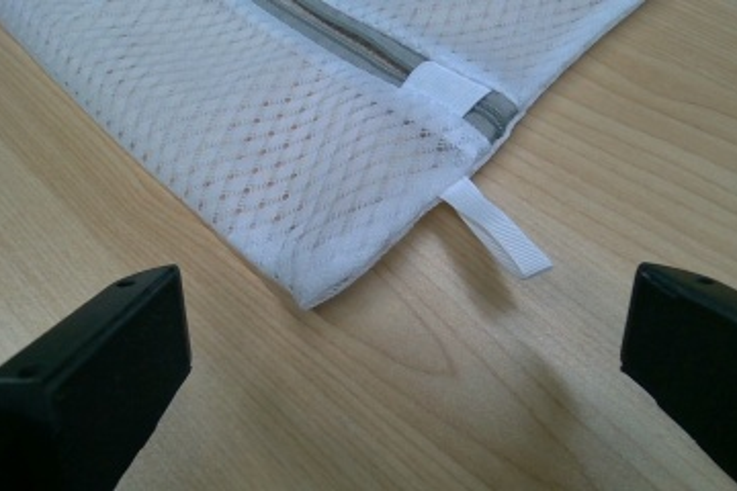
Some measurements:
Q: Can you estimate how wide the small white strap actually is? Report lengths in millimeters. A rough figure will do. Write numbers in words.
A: eleven millimetres
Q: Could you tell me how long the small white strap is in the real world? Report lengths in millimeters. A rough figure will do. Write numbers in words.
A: thirty-four millimetres
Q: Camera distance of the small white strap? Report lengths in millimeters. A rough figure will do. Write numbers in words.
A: one hundred twenty-five millimetres
